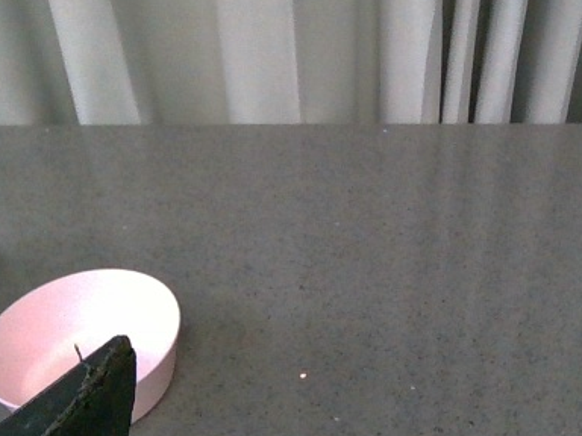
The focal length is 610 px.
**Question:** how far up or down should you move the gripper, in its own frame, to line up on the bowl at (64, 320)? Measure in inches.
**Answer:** 7.9 inches down

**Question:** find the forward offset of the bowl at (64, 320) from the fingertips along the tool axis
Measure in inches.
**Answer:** 9.8 inches

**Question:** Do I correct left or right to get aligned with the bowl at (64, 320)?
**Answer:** left

